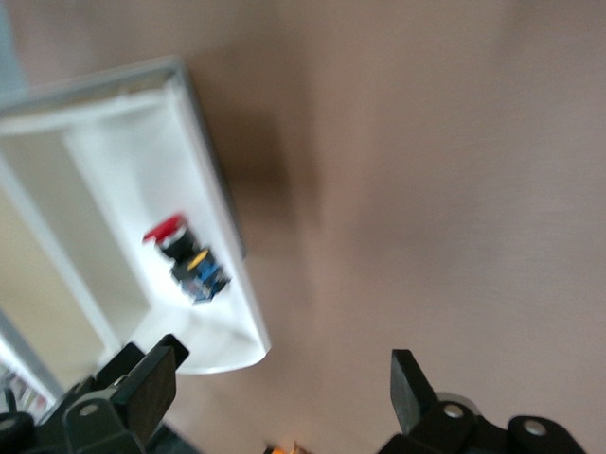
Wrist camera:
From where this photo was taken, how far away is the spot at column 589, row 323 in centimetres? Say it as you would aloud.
thirty-three centimetres

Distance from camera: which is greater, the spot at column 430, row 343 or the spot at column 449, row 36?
the spot at column 430, row 343

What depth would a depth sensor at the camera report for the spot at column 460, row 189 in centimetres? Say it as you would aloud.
thirty-three centimetres

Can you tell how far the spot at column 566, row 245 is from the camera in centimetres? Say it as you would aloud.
thirty centimetres

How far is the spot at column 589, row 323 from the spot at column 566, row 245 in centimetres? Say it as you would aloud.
eight centimetres

